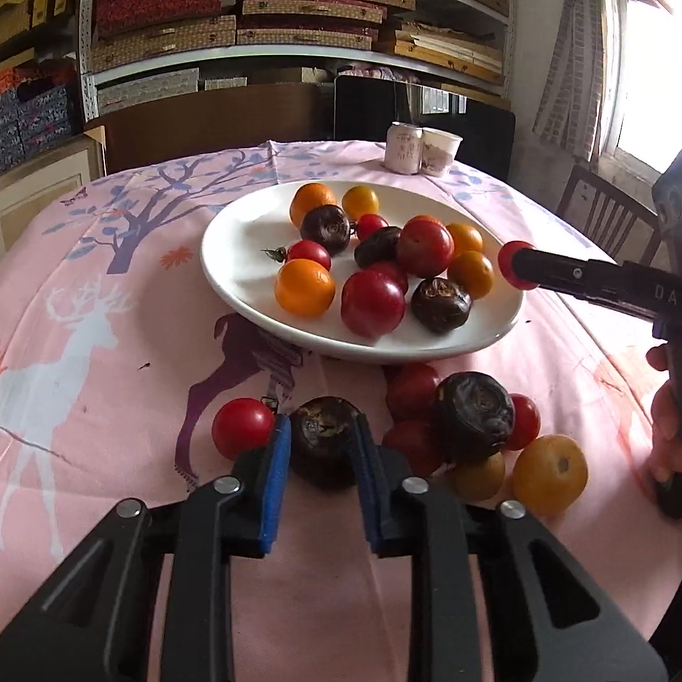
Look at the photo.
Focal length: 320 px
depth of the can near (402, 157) ~47.5 cm
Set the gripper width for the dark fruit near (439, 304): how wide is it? ~3.9 cm
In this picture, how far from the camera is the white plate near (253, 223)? ~27.3 cm
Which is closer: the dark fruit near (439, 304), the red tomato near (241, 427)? The red tomato
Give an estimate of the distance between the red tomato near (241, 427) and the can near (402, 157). ~52.4 cm
